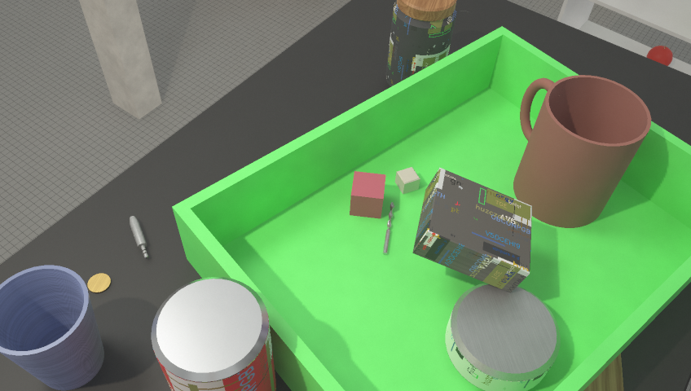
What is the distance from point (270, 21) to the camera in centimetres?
230.1

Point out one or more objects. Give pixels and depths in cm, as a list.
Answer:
- block (407,180): 59.7 cm
- box (475,230): 48.9 cm

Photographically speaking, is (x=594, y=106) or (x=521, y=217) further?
(x=594, y=106)

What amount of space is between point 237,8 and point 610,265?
2.043 meters

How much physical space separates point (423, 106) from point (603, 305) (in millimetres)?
258

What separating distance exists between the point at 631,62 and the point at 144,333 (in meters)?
0.633

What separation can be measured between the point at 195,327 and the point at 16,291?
0.497ft

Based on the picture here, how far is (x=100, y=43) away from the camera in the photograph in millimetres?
1781

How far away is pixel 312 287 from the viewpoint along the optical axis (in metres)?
0.538

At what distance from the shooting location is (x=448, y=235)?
1.565 ft

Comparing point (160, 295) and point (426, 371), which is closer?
point (426, 371)

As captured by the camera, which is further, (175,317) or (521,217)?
(521,217)

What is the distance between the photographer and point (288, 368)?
45.6 centimetres

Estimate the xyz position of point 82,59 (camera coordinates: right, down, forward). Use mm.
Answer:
(-896, -465, 2124)

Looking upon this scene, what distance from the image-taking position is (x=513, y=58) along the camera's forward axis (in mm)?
664

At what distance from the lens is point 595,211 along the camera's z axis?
0.577 metres

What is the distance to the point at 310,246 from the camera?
1.854 feet

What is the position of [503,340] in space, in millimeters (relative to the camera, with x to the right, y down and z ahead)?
(120, 111, 474)
